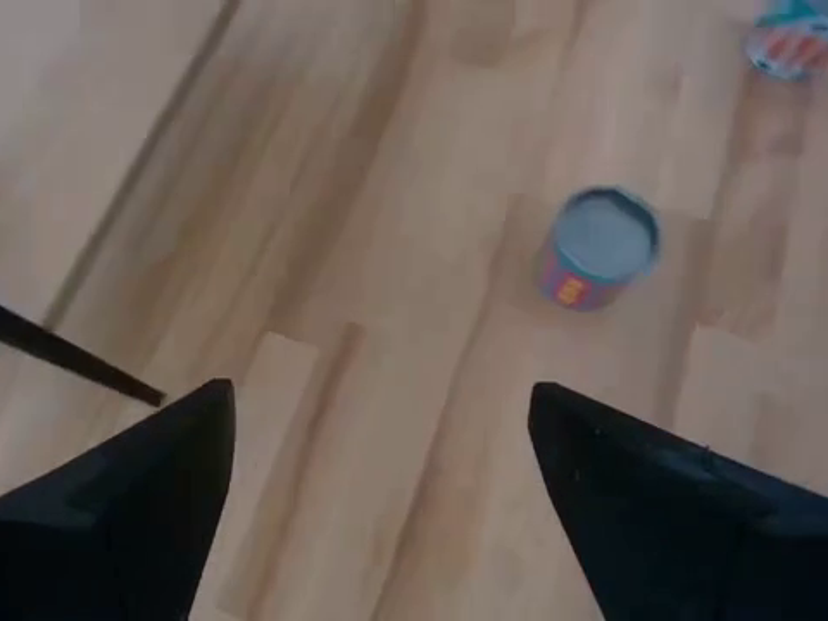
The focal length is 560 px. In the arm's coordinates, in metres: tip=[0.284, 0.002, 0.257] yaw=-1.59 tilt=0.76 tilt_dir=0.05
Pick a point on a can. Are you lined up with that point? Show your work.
Can: pixel (602, 247)
Spot straight below the gripper: (391, 511)
Offset right in the image ≈ 0.136 m
Offset up in the image ≈ 0.150 m
Image right, in the arm's axes = (cos(yaw), sin(yaw)) = (cos(-1.59), sin(-1.59)) = (-0.019, -1.000)
Image up, in the arm's axes = (-sin(yaw), cos(yaw)) = (1.000, -0.019)
Move = offset right × image right + offset up × image up = 0.136 × (-0.019, -1.000) + 0.150 × (1.000, -0.019) = (0.147, -0.139) m
New position = tip + move = (0.284, 0.002) + (0.147, -0.139) = (0.431, -0.137) m
Length of the move = √(0.147² + (-0.139)²) = 0.202 m
Lined up (within 0.02 m)? 0.202 ≥ 0.02, so no
